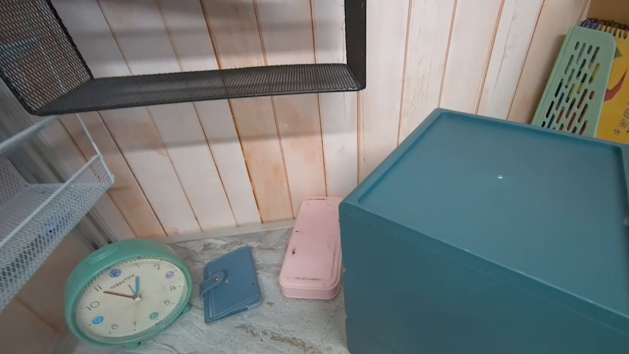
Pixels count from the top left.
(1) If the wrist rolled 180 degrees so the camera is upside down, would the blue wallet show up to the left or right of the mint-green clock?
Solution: Left
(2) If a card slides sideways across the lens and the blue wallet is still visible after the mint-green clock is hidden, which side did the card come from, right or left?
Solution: Left
